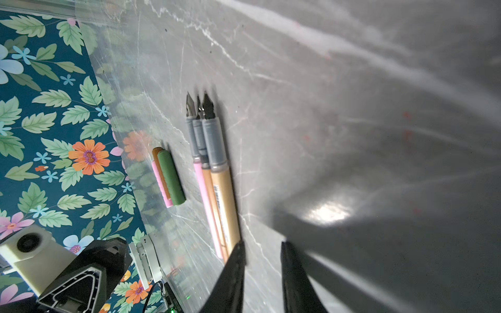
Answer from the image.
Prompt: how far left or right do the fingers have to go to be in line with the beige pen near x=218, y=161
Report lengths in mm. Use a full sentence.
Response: To line the gripper up with the beige pen near x=218, y=161, it needs to move 25 mm to the left.

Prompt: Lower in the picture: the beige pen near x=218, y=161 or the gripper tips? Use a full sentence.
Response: In the picture, the gripper tips appear lower than the beige pen near x=218, y=161.

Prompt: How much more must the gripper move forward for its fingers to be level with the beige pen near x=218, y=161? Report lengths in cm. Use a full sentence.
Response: Depth-wise, along the approach, the beige pen near x=218, y=161 lies in front of the fingers by 3.1 cm.

